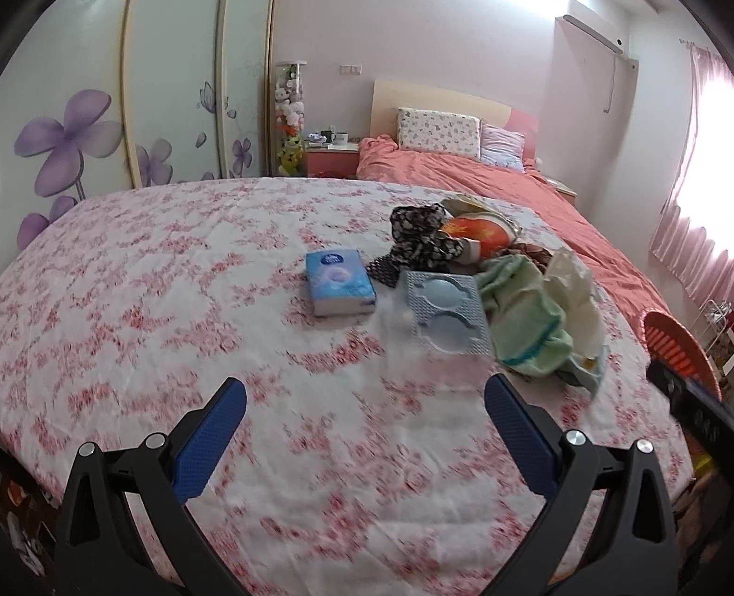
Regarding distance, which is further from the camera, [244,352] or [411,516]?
[244,352]

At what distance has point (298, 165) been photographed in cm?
214.2

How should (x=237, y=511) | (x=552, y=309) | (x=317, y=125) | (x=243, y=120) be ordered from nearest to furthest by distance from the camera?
(x=237, y=511), (x=552, y=309), (x=243, y=120), (x=317, y=125)

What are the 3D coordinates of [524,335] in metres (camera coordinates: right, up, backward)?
(0.127, -0.030, -0.207)

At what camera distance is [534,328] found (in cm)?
20.2

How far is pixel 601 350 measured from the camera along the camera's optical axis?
0.599 ft

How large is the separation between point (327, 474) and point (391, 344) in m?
0.11

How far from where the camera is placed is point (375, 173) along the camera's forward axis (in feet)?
4.80

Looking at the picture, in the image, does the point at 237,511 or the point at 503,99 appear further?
the point at 503,99

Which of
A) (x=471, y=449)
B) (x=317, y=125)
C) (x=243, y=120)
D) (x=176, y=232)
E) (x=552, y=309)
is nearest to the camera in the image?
(x=471, y=449)

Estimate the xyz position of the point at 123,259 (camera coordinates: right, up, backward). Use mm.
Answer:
(-318, 50, -274)

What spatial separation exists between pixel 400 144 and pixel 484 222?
6.322 ft

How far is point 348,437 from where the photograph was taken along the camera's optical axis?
159mm

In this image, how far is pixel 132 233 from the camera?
0.33 metres

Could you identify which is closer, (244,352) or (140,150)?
(244,352)

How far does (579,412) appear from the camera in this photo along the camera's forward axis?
173 mm

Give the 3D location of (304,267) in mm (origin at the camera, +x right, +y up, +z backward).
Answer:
(-63, 31, -284)

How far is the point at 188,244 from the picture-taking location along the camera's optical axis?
1.007 feet

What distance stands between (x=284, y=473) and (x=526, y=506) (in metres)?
0.15

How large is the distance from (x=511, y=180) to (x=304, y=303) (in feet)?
6.48

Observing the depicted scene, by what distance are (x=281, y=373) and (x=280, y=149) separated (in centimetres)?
240.0

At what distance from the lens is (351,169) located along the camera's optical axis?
199.6 cm

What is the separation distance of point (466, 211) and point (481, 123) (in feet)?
7.27
